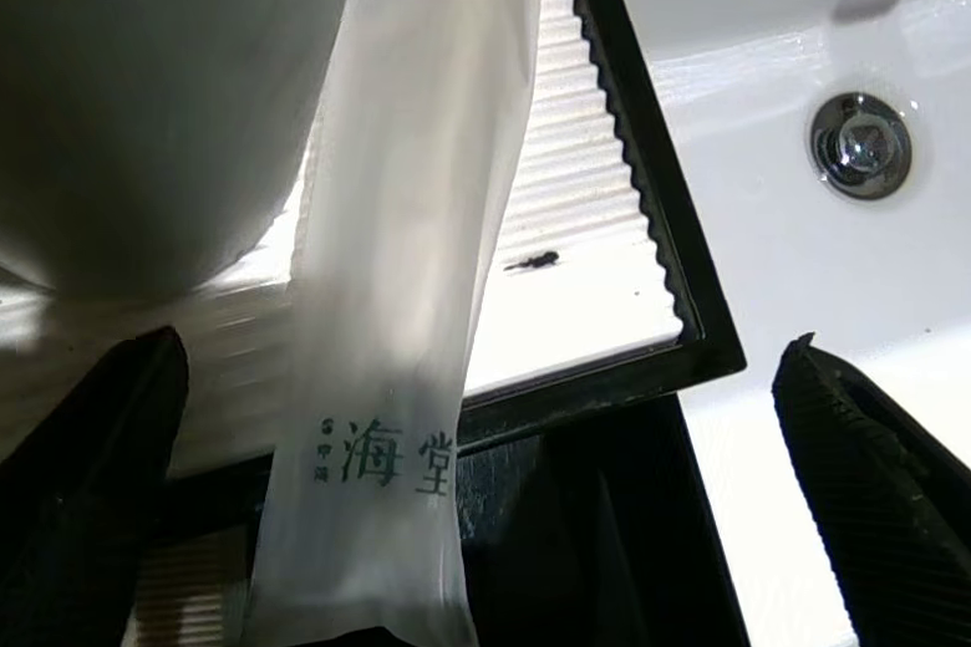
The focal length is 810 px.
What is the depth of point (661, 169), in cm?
14.7
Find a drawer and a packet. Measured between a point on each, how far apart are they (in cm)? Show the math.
Drawer: pixel (614, 590), depth ≈ 18.8 cm
Packet: pixel (390, 352), depth ≈ 12.0 cm
Gap in the image plane ≈ 7.2 cm
Depth gap = 18.8 - 12.0 = 6.8 cm
Total distance = √(gap in the image plane² + depth gap²) = √(7.2² + 6.8²) = 9.9 cm
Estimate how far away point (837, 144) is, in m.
0.400
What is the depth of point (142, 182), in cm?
8.3
